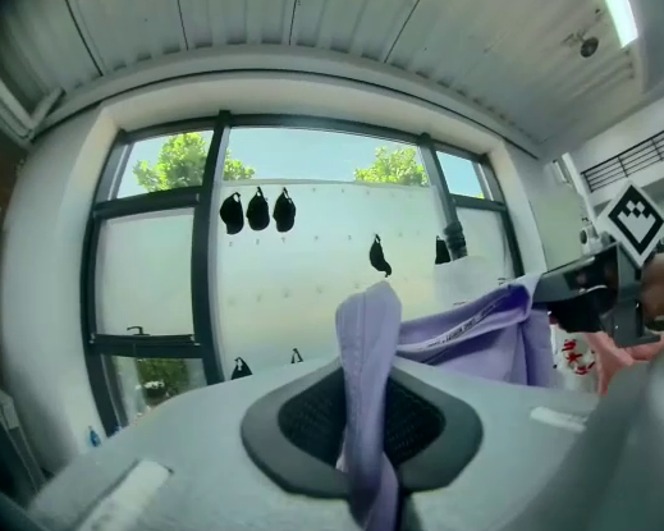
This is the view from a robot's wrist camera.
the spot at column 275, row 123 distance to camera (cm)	120.7
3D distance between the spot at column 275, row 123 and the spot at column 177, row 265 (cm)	114.7
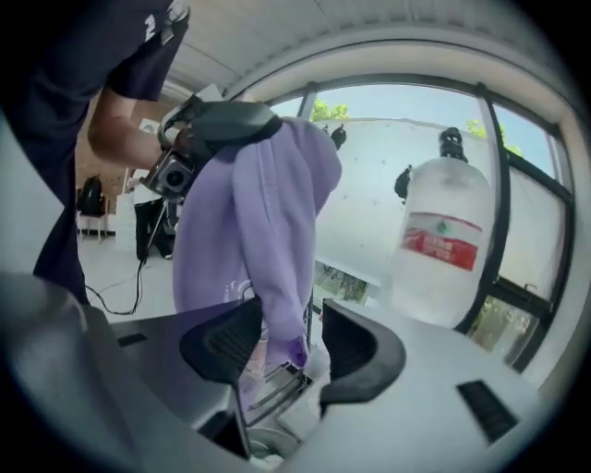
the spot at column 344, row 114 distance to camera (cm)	98.1
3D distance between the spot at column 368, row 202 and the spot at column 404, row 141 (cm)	53.2
